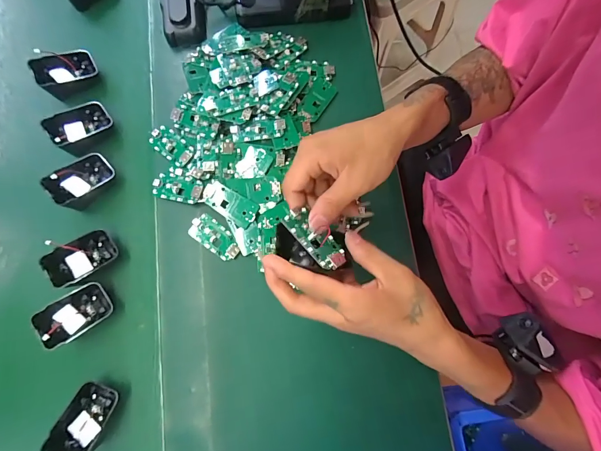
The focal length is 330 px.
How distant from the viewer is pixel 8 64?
445mm

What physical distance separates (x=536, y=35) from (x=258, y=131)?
0.950 feet

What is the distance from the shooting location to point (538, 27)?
295 millimetres

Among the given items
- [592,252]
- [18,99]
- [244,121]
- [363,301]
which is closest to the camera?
[363,301]

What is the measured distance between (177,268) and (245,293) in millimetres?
82

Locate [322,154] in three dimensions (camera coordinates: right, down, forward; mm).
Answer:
(19, -60, 274)

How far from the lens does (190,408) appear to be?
34.4cm

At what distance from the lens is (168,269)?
0.368m

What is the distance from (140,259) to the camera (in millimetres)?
398

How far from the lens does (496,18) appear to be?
14.11 inches

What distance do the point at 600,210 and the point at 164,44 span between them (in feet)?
1.666

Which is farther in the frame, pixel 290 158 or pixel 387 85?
pixel 387 85

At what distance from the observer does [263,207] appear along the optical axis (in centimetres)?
38.4

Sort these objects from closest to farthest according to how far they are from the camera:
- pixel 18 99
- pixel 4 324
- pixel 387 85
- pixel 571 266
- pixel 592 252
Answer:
1. pixel 592 252
2. pixel 571 266
3. pixel 18 99
4. pixel 4 324
5. pixel 387 85

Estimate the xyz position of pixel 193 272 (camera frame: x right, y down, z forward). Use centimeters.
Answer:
(-12.1, 5.4, 36.8)

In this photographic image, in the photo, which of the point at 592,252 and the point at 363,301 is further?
the point at 592,252

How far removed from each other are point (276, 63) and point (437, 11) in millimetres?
864

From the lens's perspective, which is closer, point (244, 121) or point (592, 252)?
point (592, 252)

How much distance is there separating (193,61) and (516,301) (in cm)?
50.4

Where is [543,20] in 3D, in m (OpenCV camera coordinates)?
(0.215, -0.181, 0.289)

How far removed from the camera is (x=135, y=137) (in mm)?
419

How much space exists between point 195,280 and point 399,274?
8.76 inches

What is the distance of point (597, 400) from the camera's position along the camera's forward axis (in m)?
0.281
